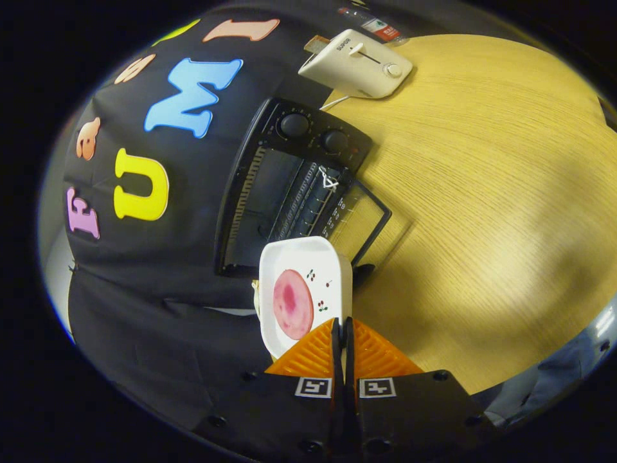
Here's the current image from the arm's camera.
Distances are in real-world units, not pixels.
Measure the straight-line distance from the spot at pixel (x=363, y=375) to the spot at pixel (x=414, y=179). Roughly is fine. 8 inches
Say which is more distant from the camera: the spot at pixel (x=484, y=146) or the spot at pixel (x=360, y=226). The spot at pixel (x=360, y=226)
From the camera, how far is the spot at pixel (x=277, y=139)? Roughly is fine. 10 inches
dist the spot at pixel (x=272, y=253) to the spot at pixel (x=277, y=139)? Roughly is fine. 6 inches
